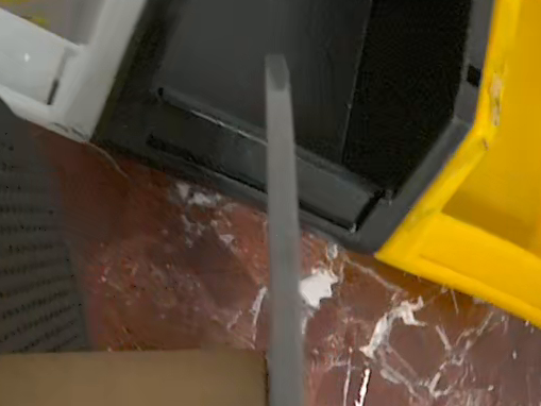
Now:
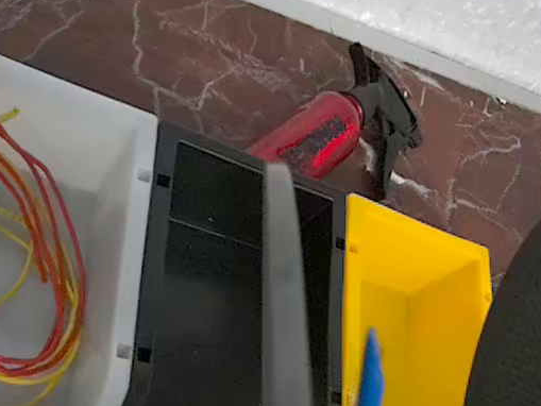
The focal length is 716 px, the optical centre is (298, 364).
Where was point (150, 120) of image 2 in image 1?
out of view
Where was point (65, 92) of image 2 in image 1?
out of view
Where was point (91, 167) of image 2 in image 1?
out of view
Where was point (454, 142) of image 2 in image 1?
out of view
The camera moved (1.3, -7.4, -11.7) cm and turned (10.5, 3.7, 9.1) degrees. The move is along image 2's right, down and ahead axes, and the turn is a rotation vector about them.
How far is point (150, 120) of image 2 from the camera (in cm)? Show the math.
Same point in image 1: out of view, so can't triangulate
Depth ≈ 37.6 cm
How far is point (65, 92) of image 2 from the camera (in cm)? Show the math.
Same point in image 1: out of view, so can't triangulate
Depth ≈ 35.4 cm
